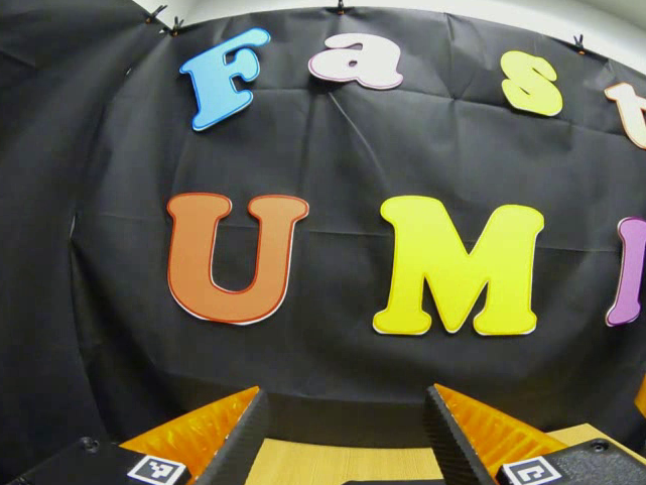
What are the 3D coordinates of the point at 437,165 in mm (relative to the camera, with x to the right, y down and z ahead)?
(228, -179, 606)

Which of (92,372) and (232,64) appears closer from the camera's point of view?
(92,372)

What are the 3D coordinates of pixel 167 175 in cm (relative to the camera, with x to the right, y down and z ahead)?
(-36.8, -18.1, 68.6)

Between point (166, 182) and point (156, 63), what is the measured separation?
18.10 inches

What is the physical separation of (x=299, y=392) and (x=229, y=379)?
0.494ft

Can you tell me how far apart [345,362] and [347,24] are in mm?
949

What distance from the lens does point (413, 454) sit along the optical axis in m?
0.56

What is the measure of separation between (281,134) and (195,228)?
295 millimetres

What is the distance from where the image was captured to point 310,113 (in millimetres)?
673

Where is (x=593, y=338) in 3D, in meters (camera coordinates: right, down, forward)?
(0.618, 0.243, 0.517)

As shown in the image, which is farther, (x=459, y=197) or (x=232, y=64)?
(x=232, y=64)

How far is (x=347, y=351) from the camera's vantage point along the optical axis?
57.3cm

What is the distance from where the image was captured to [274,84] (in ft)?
2.27

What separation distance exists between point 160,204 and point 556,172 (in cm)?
91.3

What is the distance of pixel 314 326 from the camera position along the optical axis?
592 mm

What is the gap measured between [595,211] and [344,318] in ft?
2.15

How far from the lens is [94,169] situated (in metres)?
0.65

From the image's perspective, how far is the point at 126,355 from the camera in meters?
0.62

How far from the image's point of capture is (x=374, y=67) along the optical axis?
25.99 inches

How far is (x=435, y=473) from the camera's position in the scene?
0.47 m
